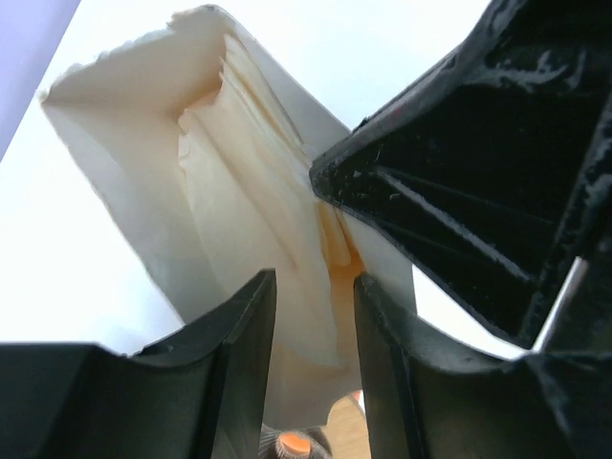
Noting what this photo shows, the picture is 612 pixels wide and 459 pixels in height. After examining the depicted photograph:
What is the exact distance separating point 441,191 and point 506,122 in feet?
0.080

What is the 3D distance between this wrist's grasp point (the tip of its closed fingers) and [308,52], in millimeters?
328

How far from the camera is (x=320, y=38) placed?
39.9 cm

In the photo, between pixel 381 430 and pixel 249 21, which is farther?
pixel 249 21

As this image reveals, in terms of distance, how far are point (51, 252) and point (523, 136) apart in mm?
521

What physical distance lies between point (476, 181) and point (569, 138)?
22mm

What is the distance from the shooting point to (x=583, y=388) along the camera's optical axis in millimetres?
31

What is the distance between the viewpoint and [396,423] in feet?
0.219

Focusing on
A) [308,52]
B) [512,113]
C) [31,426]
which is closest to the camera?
[31,426]

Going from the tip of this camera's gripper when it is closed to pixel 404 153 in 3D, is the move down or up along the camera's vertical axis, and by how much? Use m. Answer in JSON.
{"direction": "up", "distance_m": 0.037}

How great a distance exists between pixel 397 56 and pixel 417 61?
2.1cm

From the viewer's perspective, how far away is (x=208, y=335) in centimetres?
8.2

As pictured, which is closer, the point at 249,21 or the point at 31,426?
the point at 31,426

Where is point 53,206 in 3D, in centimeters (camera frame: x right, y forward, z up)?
(-31.2, 44.8, 2.9)

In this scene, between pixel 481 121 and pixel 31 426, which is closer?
pixel 31 426

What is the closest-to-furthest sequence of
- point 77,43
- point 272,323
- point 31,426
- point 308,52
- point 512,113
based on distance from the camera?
point 31,426 → point 512,113 → point 272,323 → point 308,52 → point 77,43

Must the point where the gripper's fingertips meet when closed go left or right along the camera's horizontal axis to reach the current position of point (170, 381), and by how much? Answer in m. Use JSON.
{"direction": "left", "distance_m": 0.018}

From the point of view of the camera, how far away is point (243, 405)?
0.271 ft

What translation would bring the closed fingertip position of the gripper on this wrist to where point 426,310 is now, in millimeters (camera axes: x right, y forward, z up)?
(115, 225, -61)

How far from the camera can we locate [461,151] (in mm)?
78

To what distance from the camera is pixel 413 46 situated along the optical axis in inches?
15.05

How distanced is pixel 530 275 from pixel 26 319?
21.72 inches

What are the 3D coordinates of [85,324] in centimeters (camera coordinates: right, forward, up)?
(-26.6, 43.7, -11.2)

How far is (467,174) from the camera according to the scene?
80 millimetres

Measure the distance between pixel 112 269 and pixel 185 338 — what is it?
0.410 meters

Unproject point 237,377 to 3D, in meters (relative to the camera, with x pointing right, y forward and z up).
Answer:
(-0.015, 0.077, -0.030)

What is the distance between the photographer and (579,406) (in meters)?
0.030
